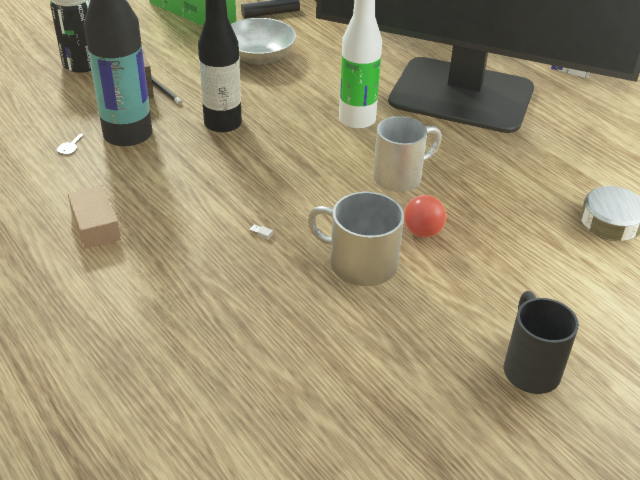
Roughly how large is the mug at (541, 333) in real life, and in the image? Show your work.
Physical size ~ 10.7 cm
Edge pixels: (523, 390), (553, 300)
Size in the image = sqrt((553 - 523)**2 + (390 - 300)**2) = 95 px
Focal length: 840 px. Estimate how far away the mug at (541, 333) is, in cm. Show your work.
Depth = focal length * physical size / size in the image = 840 * 10.7 / 95 = 94.6 cm
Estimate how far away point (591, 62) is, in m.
1.296
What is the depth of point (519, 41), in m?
1.316
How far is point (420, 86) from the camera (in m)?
1.416
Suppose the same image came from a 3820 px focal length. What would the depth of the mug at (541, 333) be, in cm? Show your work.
Depth = focal length * physical size / size in the image = 3820 * 10.7 / 95 = 430.3 cm
